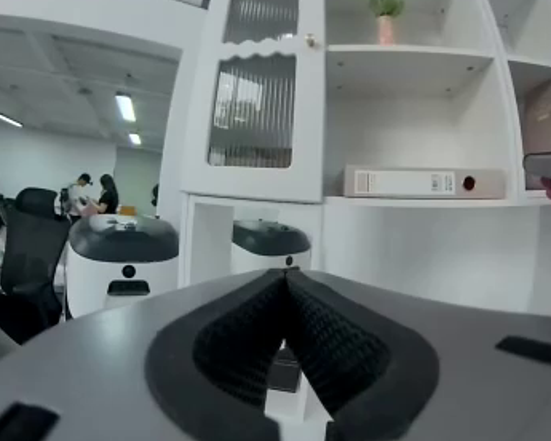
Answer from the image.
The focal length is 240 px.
- camera depth of the surface at (307, 99): 41 centimetres.
- sensor-to-surface at (141, 206) distance: 444 centimetres.
- the surface at (443, 181) rearward offset from the surface at (202, 320): 31 centimetres.
- sensor-to-surface at (77, 123) distance: 379 centimetres.
- viewer distance to the surface at (323, 42): 39 centimetres.
- camera-to-surface at (277, 45) distance: 41 centimetres.
